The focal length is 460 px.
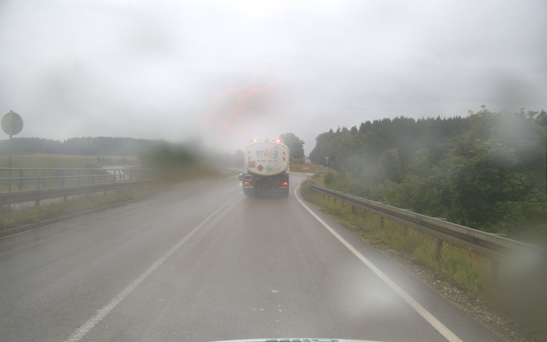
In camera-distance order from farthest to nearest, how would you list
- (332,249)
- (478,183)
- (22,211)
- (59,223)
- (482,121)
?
(482,121)
(478,183)
(59,223)
(22,211)
(332,249)

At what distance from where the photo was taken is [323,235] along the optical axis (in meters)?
10.9

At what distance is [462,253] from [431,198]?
7.38 metres

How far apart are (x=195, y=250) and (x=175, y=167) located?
66.8 meters

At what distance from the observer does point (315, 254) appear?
27.2 feet

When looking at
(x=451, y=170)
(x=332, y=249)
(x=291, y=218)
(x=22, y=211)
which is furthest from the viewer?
(x=291, y=218)

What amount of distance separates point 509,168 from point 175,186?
22.6 m

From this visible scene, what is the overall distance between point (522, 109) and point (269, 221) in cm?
1292

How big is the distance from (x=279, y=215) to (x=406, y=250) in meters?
15.2

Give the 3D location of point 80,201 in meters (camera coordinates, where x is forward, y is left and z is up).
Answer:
(15.03, 6.46, -1.04)

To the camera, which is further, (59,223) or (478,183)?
(478,183)

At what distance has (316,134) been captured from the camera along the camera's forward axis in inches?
937

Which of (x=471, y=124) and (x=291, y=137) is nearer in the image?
(x=471, y=124)

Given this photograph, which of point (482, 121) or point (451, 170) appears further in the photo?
point (451, 170)

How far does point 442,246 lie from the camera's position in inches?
321

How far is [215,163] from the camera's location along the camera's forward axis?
2388cm

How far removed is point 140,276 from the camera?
257 inches

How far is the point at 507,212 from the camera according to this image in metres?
14.2

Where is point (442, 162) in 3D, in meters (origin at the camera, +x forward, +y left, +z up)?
(16.26, -5.82, 0.18)

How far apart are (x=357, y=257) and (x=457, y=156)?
9.07 m

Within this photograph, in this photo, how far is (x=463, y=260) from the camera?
735 cm

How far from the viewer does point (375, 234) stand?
36.8 feet

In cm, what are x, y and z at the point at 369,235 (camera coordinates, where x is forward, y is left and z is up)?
(1082, -215, -152)
